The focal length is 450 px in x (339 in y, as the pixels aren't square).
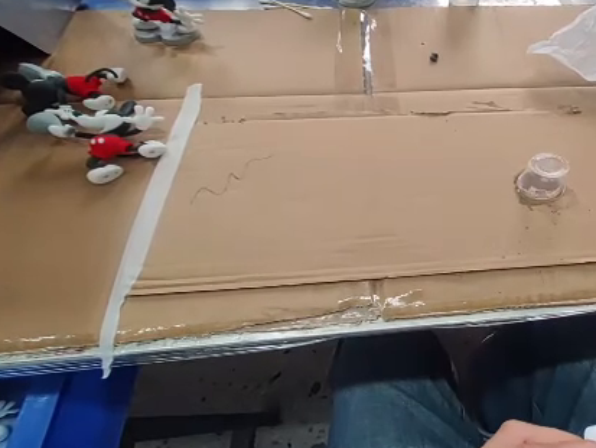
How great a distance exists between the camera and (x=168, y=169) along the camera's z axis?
0.38m

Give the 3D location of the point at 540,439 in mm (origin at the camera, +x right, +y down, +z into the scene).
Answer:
(108, 132, 190)

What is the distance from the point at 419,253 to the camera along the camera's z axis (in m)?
0.29

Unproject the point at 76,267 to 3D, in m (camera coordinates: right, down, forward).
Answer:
(-0.126, 0.034, 0.353)

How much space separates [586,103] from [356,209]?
0.23 metres

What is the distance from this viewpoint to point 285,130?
380 mm

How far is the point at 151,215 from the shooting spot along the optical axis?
362mm

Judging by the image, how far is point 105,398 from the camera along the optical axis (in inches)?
19.39

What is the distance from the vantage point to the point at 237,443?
83.1 centimetres

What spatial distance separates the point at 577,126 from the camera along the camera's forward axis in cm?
31.5

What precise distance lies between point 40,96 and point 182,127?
0.11m

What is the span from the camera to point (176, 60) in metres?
0.46

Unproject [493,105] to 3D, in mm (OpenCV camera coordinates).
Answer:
(160, -135, 347)

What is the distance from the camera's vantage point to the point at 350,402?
472 mm

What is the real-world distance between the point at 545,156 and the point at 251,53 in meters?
0.31
